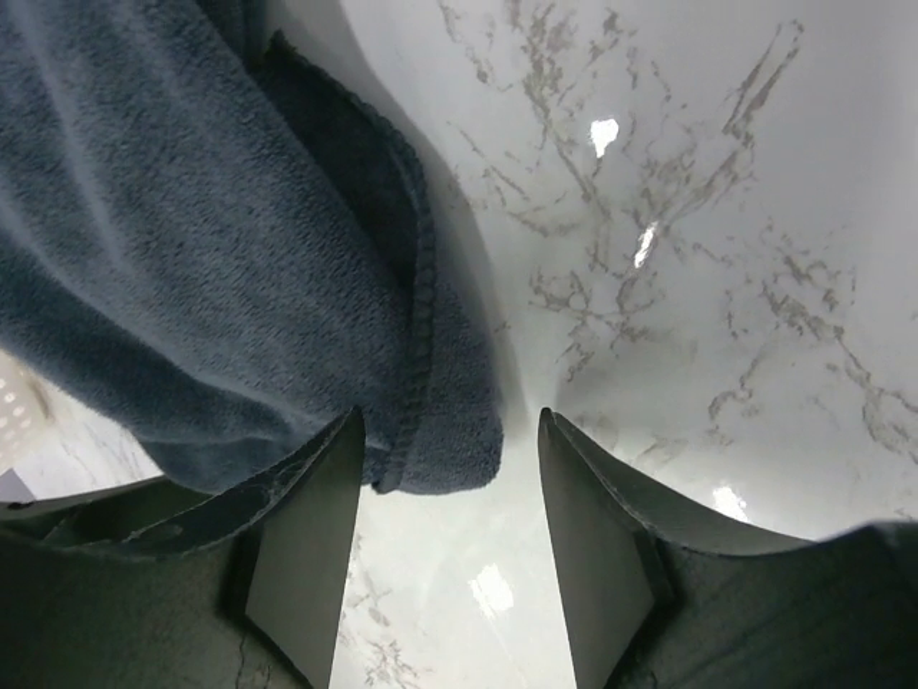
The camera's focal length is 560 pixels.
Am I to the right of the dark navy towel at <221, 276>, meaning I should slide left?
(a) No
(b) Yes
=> (b) Yes
